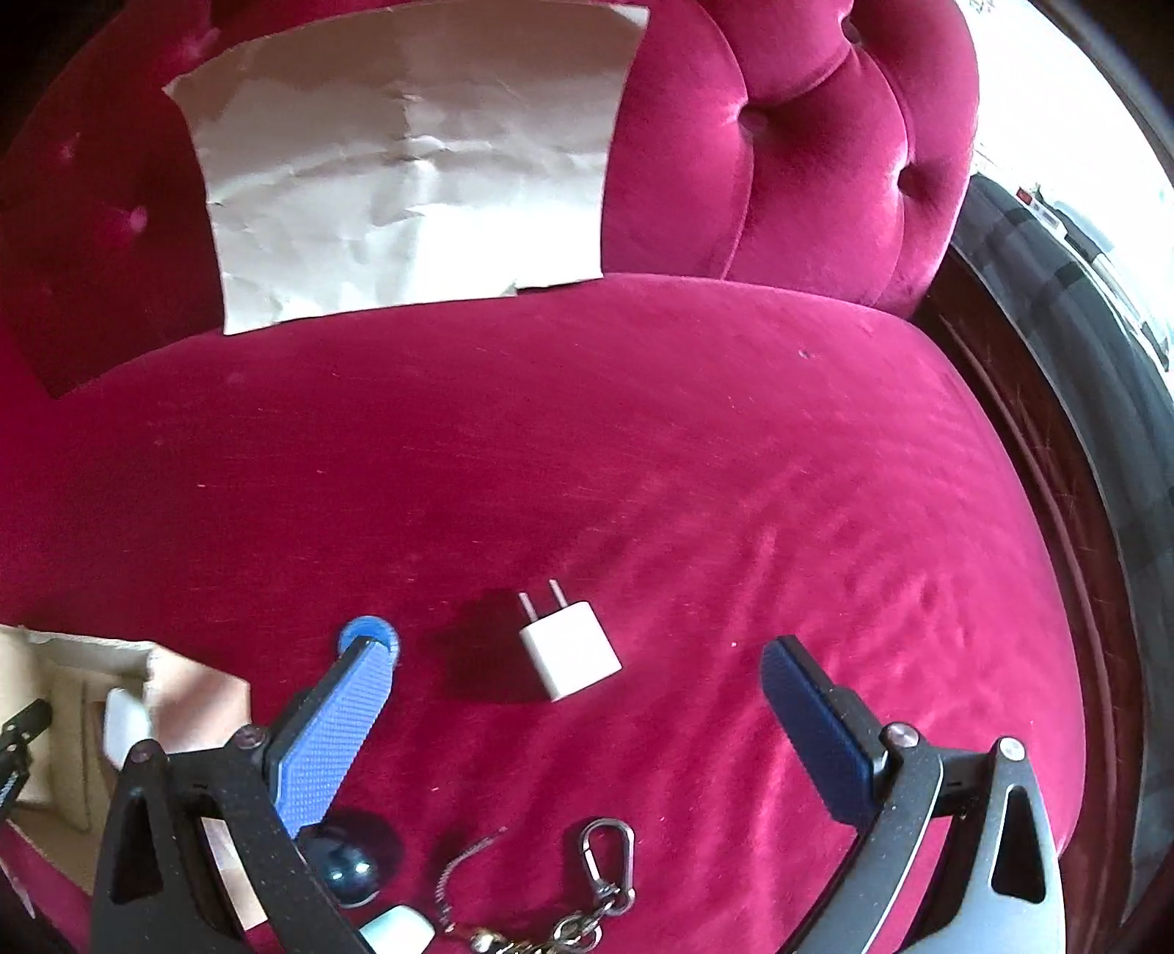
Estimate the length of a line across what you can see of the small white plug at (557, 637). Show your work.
True size ≈ 2.9 cm
Edges: (527, 653), (597, 618)
Size in pixels = sqrt((597 - 527)^2 + (653 - 618)^2) = 78 px
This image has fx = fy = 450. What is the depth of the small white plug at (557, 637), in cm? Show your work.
Depth = focal length * true size / size in pixels = 450 * 2.9 / 78 = 16.7 cm
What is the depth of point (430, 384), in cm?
24.4
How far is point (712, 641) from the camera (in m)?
0.19
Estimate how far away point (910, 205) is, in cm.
28.1
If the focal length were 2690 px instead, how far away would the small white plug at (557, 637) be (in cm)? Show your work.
Depth = focal length * true size / size in pixels = 2690 * 2.9 / 78 = 100.0 cm
